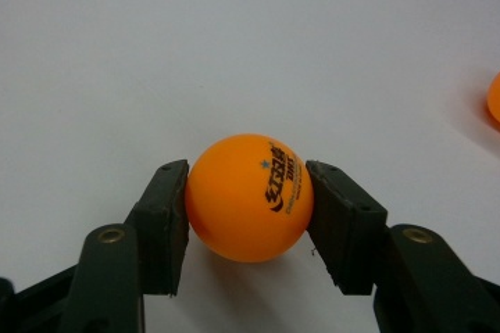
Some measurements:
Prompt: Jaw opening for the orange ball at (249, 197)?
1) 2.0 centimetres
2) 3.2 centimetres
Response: 2

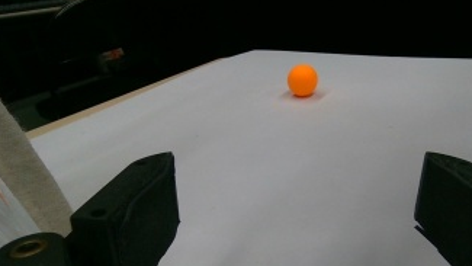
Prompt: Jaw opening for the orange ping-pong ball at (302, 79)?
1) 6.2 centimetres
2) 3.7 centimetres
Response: 2

